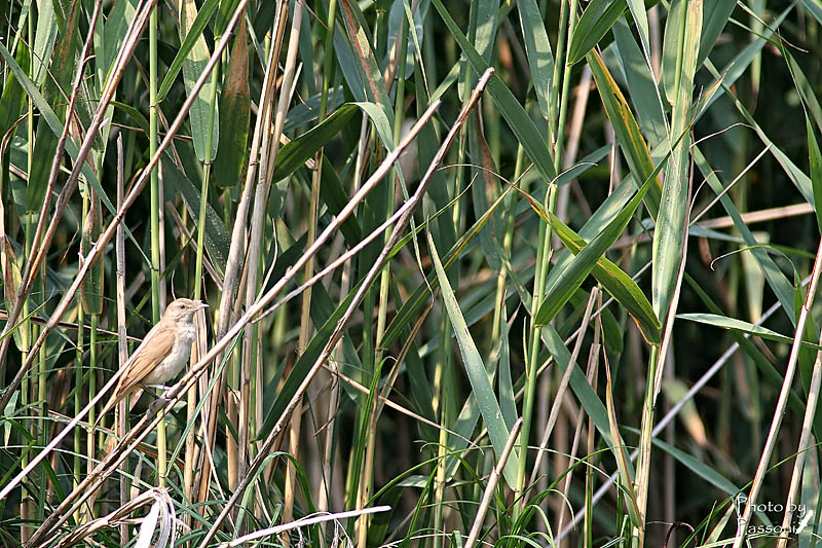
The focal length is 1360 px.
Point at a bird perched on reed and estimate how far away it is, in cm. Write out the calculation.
Location: (159, 352)
Opposite edges: (96, 426), (200, 300)
Apparent span = sqrt((200 - 96)**2 + (426 - 300)**2) = 163 px
Real span ~ 16.5 cm
Distance from the camera = focal length * real span / apparent span = 1360 * 16.5 / 163 = 137.7 cm
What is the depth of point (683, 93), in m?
1.20
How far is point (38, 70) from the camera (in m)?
1.28
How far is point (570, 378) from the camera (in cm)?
128.6
